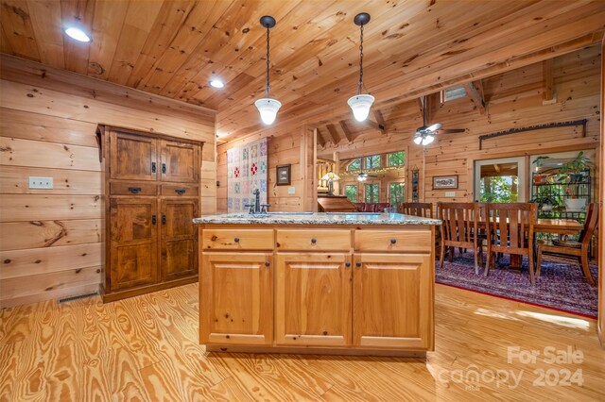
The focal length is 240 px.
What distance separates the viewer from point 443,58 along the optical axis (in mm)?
2369

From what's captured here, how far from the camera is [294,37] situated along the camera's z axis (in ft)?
6.80

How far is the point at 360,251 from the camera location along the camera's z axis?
1546 millimetres

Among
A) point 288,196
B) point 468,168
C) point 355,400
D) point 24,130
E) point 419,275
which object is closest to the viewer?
point 355,400

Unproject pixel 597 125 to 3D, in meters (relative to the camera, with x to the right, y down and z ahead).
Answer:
(4.96, -1.28, 4.07)

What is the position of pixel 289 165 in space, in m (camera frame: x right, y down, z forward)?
(-0.22, -0.62, 4.27)

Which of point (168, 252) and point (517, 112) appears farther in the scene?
point (517, 112)

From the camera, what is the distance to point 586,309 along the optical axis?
219 cm

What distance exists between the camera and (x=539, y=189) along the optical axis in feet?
15.6

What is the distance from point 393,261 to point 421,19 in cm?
186

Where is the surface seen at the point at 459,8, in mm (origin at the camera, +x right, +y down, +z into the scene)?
(1156, -1413, 1783)

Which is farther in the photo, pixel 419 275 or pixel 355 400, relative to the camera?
pixel 419 275

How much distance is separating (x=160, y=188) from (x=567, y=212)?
664 cm

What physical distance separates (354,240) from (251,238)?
25.8 inches

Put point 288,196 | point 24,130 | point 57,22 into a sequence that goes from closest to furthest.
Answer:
1. point 57,22
2. point 24,130
3. point 288,196

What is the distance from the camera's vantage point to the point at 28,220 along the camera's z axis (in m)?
2.41

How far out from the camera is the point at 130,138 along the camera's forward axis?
2588 millimetres

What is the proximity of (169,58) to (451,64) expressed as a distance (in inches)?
109

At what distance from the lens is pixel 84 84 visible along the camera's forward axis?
106 inches

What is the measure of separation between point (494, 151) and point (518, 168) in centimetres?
54

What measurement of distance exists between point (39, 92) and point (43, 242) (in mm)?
1532

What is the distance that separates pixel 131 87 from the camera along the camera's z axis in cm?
295

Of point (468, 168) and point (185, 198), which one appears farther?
point (468, 168)
